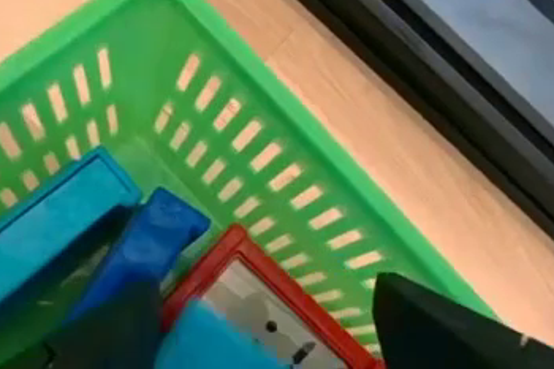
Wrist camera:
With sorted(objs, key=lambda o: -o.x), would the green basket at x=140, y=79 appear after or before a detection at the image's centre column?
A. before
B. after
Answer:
B
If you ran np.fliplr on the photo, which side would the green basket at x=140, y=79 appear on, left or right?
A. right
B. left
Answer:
A
